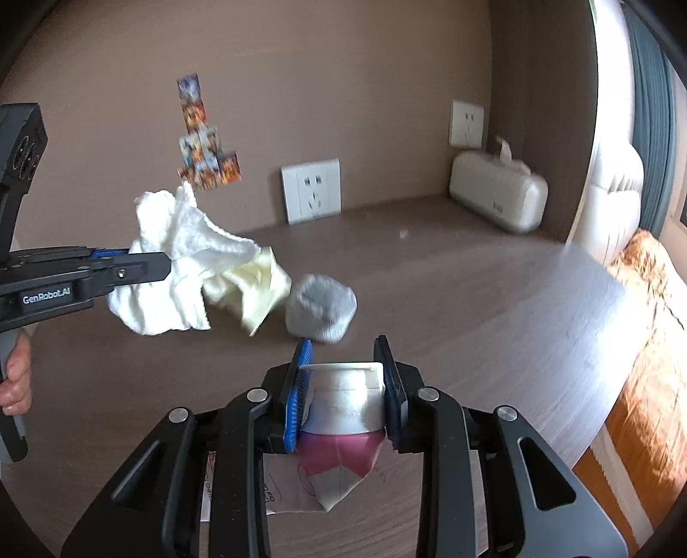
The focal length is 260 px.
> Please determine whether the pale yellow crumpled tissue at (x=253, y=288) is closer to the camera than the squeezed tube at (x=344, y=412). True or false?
false
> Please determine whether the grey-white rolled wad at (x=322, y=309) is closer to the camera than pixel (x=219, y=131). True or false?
true
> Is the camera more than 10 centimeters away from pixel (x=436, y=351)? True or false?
true
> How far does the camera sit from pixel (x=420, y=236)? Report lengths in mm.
about 341 millimeters
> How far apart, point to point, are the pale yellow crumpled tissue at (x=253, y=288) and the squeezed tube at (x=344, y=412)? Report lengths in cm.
about 13.7 centimeters
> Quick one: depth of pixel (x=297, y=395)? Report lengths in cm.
about 8.0 centimeters
